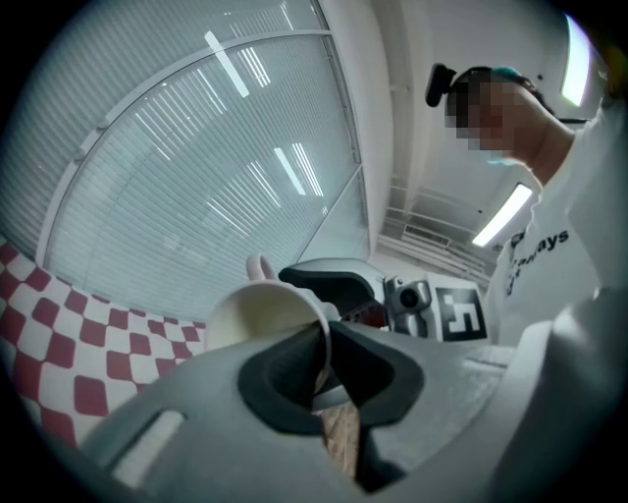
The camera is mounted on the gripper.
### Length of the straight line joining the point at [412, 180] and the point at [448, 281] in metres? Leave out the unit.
2.61

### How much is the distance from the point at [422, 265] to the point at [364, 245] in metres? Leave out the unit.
1.67

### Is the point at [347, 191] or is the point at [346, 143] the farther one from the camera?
point at [347, 191]

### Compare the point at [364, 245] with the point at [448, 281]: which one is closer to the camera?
point at [448, 281]

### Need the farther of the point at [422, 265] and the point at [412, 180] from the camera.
point at [422, 265]

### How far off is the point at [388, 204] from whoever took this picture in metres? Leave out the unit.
2.77

